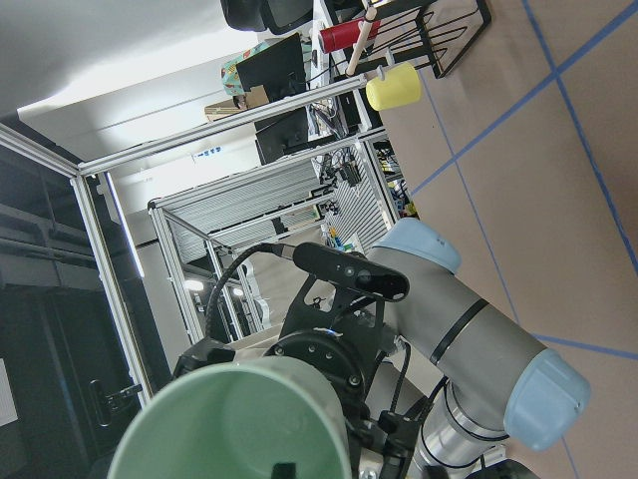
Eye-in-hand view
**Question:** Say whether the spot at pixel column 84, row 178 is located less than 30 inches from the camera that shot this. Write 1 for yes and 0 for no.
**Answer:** 0

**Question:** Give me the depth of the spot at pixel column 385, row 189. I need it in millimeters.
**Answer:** about 2024 millimeters

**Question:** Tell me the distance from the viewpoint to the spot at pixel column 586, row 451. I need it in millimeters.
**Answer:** about 876 millimeters

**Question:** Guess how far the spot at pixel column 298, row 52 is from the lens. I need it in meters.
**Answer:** about 2.119 meters

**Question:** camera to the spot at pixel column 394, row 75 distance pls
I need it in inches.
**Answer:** about 33.2 inches

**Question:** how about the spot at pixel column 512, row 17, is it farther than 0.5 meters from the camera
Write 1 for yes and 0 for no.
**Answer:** 1

